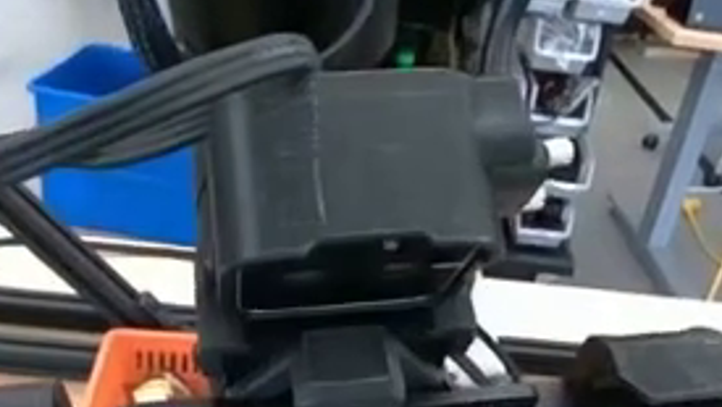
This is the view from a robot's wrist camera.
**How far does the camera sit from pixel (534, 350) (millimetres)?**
around 623 mm

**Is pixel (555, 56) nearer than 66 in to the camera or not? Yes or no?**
no

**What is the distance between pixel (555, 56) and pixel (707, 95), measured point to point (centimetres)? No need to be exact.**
around 59 cm

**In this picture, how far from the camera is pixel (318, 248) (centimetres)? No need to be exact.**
around 14 cm

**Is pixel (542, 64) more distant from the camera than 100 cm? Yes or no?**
yes

